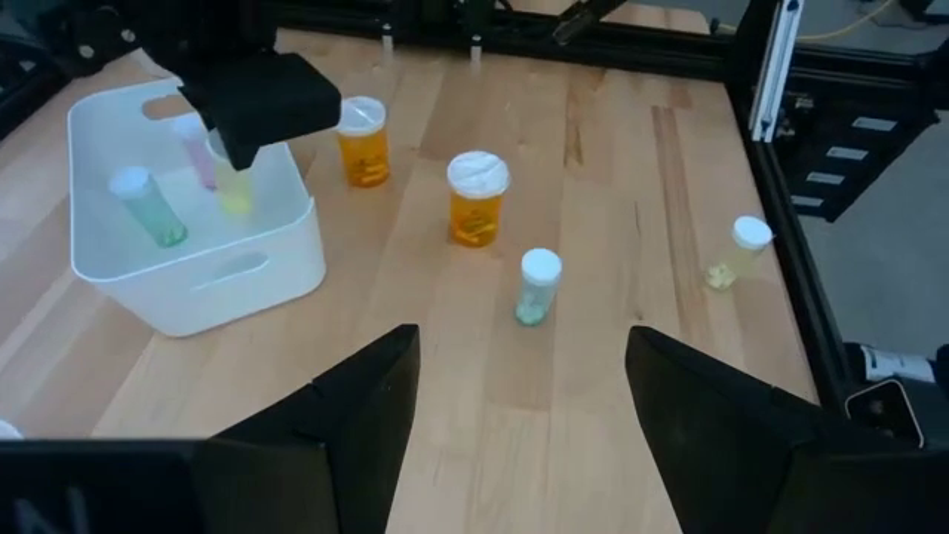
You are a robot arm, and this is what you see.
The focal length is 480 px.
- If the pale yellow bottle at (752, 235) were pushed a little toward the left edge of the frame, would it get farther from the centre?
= no
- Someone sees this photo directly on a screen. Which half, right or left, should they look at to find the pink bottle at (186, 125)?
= left
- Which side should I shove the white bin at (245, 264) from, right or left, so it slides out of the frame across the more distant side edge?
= left
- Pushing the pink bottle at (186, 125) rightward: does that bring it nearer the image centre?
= yes
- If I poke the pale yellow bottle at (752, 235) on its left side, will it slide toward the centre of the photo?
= no
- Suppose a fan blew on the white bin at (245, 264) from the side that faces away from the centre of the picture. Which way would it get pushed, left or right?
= right
